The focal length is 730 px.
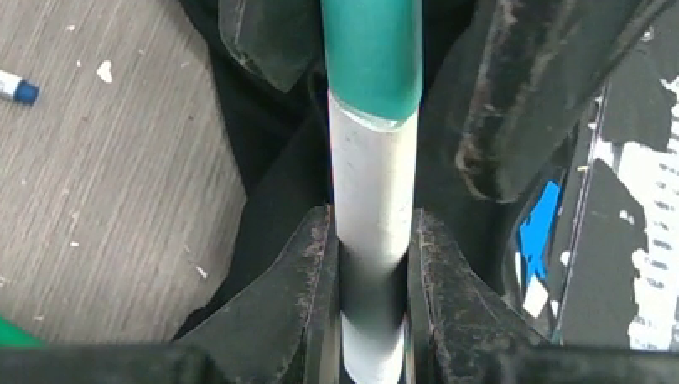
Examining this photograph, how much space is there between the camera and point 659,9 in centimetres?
8.0

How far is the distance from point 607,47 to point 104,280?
0.298m

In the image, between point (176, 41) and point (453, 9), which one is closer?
point (453, 9)

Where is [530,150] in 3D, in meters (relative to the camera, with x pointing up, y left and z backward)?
(0.004, -0.019, -0.070)

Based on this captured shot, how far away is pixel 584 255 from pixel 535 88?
0.339 meters

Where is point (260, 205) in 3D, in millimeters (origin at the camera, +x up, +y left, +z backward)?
(-5, 32, -308)

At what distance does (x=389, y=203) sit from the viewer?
105 millimetres

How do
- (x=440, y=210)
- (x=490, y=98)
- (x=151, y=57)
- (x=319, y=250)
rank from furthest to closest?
(x=151, y=57)
(x=440, y=210)
(x=319, y=250)
(x=490, y=98)

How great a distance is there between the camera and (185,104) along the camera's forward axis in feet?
1.163

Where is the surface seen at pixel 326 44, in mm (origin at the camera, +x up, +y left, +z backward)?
(18, 2, -87)

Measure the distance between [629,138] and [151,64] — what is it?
0.856 ft

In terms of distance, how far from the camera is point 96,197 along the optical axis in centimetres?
33.9

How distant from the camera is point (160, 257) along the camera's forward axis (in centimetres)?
34.0

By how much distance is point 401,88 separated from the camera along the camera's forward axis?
0.288 feet

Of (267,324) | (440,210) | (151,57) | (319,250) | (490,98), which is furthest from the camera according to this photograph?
(151,57)

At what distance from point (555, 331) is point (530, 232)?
86mm

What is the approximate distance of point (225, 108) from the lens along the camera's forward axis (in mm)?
352

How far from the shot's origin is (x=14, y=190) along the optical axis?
332 mm

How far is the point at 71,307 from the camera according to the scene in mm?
329

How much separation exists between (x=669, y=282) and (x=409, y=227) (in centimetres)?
32.4

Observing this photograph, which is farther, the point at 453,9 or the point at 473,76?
the point at 453,9

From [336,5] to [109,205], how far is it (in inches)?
11.04

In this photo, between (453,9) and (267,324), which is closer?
(267,324)
